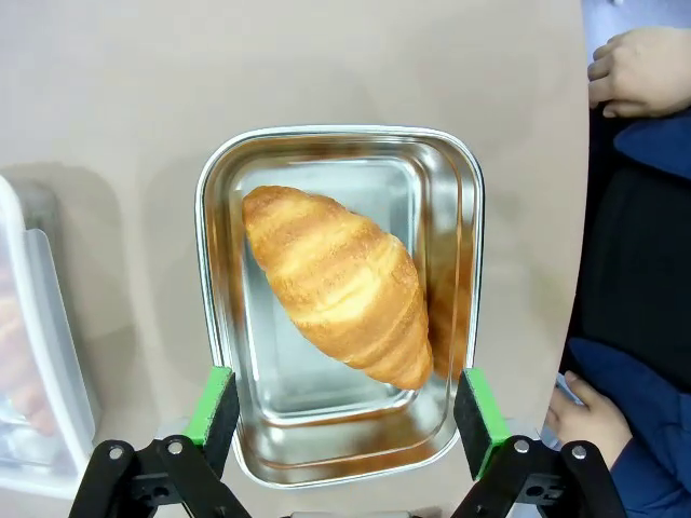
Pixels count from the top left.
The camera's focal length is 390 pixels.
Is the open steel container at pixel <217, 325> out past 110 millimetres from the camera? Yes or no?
yes
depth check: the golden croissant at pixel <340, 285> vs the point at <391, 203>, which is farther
point at <391, 203>
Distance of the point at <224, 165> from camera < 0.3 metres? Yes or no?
yes
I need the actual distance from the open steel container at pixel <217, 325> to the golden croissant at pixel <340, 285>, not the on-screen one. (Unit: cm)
5.8
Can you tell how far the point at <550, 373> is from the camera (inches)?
11.1
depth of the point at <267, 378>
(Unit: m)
0.230
